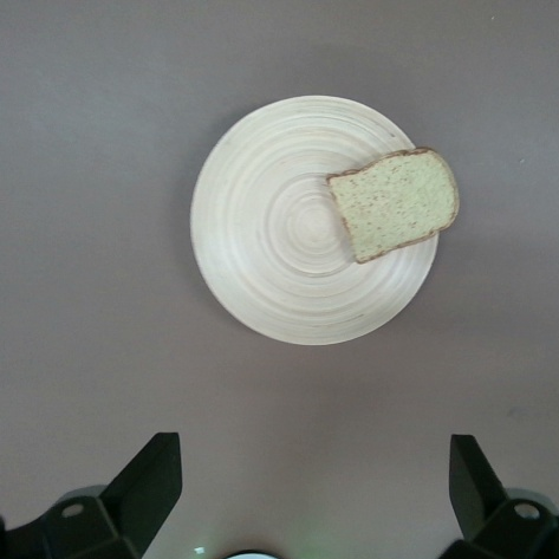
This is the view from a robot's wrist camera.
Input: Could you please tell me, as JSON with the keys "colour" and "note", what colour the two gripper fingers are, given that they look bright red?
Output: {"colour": "black", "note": "The gripper fingers are black, not bright red."}
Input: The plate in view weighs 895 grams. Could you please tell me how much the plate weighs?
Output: The plate weighs 895 grams.
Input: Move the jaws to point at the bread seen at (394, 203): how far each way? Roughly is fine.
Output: That's 7cm to the right and 13cm up.
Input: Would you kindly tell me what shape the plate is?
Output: The plate is round.
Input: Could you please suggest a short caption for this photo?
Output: Bread slice on a round plate
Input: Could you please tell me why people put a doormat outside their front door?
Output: People use a doormat to wipe dirt and moisture off their shoes before going inside.
